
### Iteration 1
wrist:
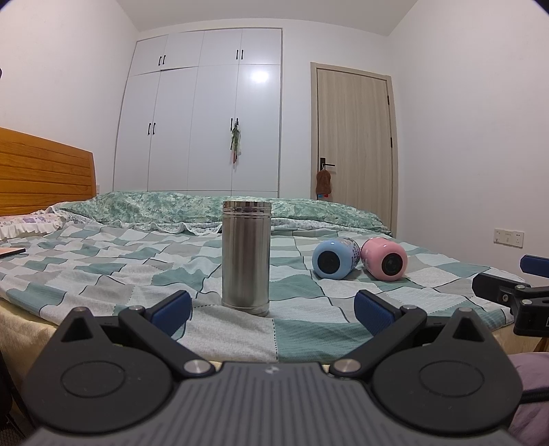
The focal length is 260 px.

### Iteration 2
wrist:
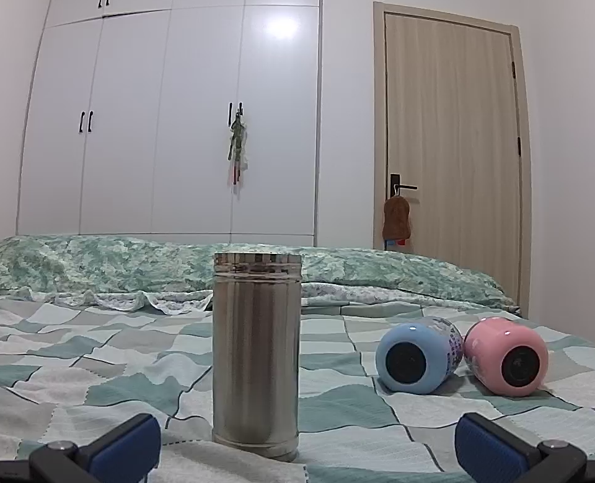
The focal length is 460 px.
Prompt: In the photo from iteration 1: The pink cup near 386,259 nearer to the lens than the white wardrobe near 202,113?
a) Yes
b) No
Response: a

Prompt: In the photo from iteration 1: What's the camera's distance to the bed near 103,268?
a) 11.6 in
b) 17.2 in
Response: b

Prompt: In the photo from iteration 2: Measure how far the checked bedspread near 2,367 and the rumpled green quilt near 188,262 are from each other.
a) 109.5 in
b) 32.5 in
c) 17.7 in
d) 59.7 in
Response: b

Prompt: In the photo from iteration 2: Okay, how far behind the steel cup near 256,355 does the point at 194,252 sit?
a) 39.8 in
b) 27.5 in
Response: a

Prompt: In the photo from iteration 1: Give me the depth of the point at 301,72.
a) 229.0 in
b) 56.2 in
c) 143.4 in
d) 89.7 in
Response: d

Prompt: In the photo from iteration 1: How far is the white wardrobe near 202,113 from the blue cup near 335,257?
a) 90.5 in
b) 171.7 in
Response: a

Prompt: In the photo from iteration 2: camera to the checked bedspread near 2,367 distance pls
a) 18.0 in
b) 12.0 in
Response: a

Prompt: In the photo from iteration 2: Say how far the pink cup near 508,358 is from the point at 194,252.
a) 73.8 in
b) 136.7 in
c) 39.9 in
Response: c

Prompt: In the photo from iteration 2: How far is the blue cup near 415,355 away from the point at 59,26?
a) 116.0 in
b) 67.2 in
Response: a

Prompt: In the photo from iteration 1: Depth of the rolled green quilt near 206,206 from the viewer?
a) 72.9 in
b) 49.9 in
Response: b

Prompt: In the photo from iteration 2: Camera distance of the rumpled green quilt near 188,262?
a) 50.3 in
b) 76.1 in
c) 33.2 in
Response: a

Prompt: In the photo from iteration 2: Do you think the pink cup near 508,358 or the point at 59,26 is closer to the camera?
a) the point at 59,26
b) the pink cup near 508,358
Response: b

